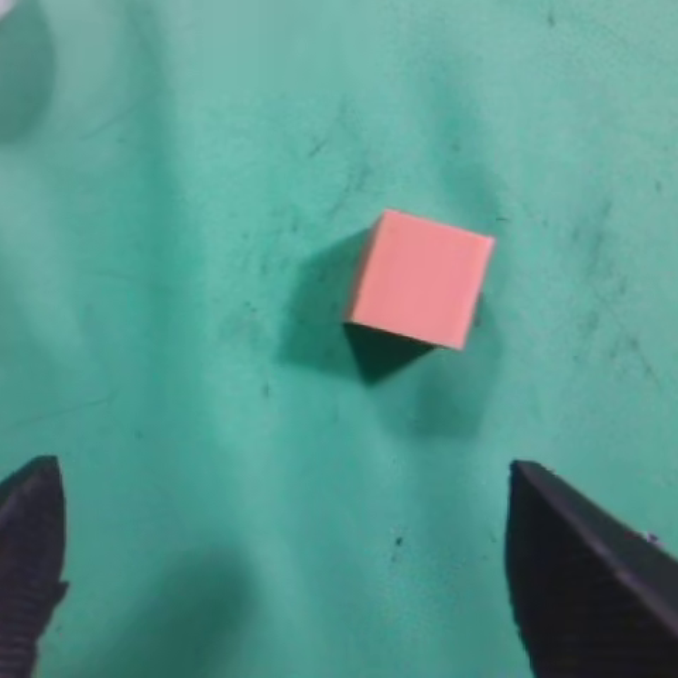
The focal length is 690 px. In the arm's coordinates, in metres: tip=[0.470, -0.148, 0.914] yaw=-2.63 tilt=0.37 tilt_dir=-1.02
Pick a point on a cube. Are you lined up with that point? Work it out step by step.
Cube: at (421, 271)
Going straight down, the gripper lands at: (281, 381)
Error right in the picture ~ 0.036 m
Error up in the picture ~ 0.032 m
Picture right, in the arm's axes = (cos(yaw), sin(yaw)) = (cos(-2.63), sin(-2.63)) = (-0.872, -0.490)
Picture up, in the arm's axes = (-sin(yaw), cos(yaw)) = (0.490, -0.872)
Move = error right * picture right + error up * picture up = 0.036 * (-0.872, -0.490) + 0.032 * (0.490, -0.872) = (-0.016, -0.046) m
Target = tip + move = (0.470, -0.148) + (-0.016, -0.046) = (0.454, -0.194) m
Length of the move = sqrt((-0.016)**2 + (-0.046)**2) = 0.049 m
Lined up (within 0.02 m)? 0.049 >= 0.02, so no
